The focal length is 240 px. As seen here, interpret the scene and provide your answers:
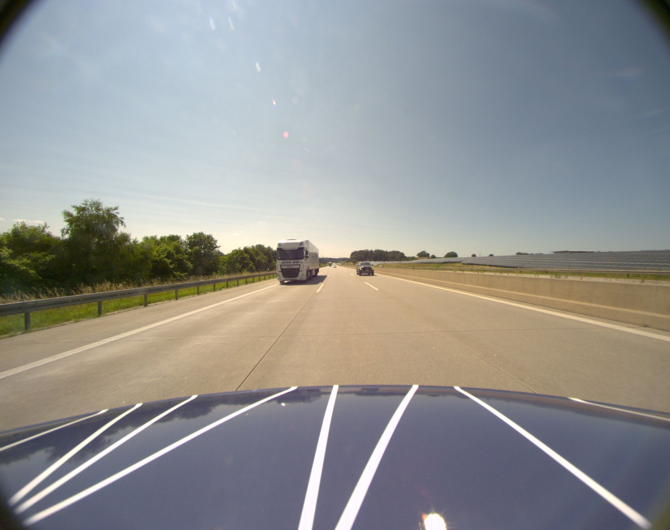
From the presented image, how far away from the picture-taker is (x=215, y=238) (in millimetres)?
54080

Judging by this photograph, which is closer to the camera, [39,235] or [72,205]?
[39,235]

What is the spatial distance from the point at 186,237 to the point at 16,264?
3000cm

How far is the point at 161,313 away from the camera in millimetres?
9093

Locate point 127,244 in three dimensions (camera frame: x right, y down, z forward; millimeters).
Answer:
(-24867, -2761, 28054)

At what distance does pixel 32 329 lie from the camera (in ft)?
22.7

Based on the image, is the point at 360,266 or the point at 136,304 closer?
the point at 136,304

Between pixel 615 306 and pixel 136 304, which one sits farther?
pixel 136 304

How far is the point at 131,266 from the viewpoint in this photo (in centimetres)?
2977

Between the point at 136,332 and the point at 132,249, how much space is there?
96.2 feet

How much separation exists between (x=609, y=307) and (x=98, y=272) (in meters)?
38.2

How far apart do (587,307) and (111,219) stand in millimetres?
38994

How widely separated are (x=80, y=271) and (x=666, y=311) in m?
39.2

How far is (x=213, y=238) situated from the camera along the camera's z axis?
51405 millimetres

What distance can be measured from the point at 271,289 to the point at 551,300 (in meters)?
14.8

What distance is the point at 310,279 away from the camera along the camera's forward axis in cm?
2498

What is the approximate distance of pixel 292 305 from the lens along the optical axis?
997 cm

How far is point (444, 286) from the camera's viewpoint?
14.3 m

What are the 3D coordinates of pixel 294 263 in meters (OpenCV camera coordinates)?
(-3.57, -0.40, 20.19)

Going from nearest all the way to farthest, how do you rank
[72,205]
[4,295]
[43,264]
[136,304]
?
[136,304] → [4,295] → [43,264] → [72,205]

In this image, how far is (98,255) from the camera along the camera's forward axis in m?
26.8

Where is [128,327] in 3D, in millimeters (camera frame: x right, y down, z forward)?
(-6152, 1766, 6973)

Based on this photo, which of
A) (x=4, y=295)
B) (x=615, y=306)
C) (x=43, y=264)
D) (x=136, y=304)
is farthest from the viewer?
(x=43, y=264)
